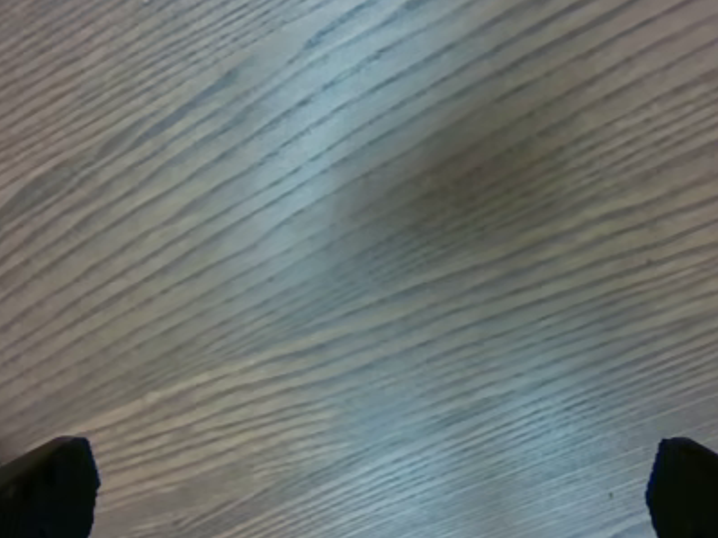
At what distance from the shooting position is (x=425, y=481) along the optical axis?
30.3cm

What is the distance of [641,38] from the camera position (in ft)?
0.769

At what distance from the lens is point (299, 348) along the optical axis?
0.942ft

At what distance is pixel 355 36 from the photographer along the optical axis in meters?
0.243

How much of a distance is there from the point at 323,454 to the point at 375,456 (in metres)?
0.027

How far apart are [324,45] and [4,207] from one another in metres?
0.172

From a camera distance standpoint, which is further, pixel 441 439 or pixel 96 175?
pixel 441 439

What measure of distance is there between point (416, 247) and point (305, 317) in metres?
0.064

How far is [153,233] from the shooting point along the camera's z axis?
276 mm

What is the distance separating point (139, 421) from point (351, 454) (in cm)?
11.2

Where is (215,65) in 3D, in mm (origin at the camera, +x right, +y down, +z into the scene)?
(-62, -88, 251)

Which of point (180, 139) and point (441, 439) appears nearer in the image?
point (180, 139)

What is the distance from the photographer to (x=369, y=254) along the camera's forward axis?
0.888 ft

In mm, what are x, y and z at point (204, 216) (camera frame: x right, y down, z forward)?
(-72, -24, 272)

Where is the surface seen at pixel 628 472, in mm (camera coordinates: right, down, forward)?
(136, 102, 292)

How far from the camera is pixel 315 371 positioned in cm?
29.0

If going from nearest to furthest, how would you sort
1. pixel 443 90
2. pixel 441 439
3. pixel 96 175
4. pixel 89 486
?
1. pixel 89 486
2. pixel 443 90
3. pixel 96 175
4. pixel 441 439

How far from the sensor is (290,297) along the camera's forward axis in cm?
28.0

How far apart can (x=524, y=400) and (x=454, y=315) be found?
56 millimetres

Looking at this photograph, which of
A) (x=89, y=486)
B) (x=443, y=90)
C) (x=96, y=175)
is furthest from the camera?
(x=96, y=175)

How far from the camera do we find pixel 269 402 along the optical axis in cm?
29.7

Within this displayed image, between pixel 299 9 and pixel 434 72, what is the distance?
2.46 inches

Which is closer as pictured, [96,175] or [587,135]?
[587,135]
